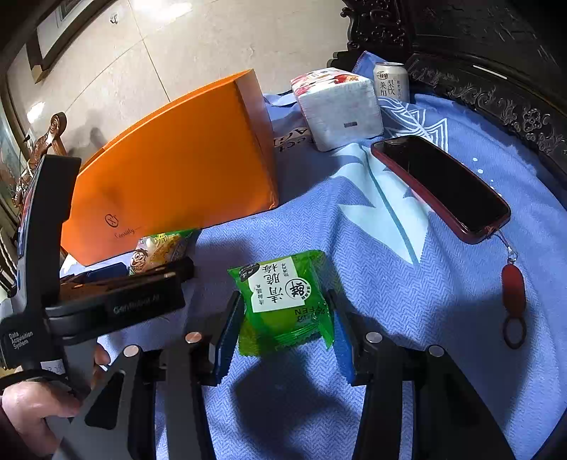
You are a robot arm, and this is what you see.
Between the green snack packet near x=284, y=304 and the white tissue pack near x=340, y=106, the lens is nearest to the green snack packet.
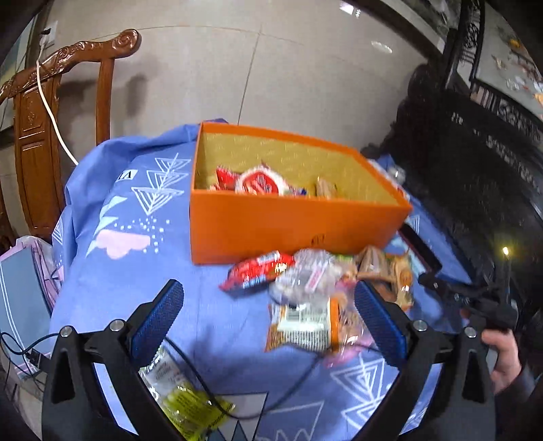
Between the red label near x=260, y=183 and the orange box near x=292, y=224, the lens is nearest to the orange box.
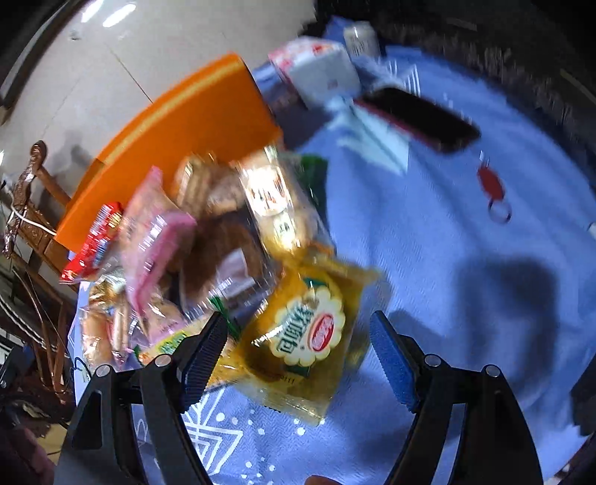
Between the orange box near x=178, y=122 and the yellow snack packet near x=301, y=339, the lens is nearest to the yellow snack packet.
